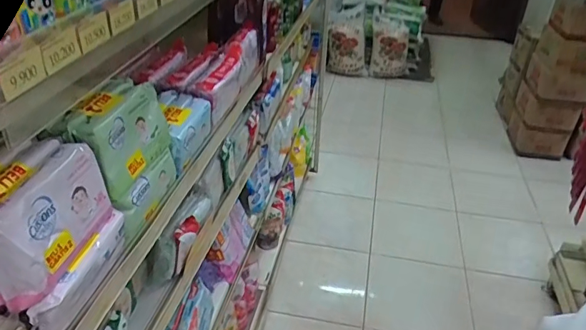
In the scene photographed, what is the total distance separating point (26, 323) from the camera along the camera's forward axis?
17.37 inches

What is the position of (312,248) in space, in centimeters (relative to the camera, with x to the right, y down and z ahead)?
(8.5, 36.1, 203.7)

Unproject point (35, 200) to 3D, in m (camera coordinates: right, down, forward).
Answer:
(-0.243, 0.033, 0.443)

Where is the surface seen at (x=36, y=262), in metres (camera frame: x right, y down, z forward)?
(-0.233, 0.089, 0.426)

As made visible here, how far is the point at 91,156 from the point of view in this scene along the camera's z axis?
0.529 m

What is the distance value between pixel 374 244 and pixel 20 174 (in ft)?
5.713

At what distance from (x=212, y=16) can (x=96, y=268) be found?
819 millimetres

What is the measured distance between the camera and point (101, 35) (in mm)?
474

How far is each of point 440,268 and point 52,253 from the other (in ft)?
5.873

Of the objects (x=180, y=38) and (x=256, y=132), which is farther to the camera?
(x=256, y=132)

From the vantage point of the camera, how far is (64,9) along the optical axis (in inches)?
16.87

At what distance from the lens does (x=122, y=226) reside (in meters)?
0.575

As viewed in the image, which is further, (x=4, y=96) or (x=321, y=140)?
(x=321, y=140)

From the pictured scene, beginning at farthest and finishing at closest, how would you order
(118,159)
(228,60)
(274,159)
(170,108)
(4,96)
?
(274,159), (228,60), (170,108), (118,159), (4,96)

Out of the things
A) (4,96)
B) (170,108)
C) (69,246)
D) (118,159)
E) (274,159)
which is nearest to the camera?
(4,96)

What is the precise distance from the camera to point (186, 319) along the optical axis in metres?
1.038

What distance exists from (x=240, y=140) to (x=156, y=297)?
0.469 m

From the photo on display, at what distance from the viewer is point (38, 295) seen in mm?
436

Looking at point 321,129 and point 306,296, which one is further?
point 321,129

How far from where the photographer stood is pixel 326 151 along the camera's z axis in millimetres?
2538

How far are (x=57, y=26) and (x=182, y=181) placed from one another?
38.3cm

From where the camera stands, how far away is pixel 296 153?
2.219 meters

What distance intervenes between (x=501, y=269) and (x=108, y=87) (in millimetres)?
1831
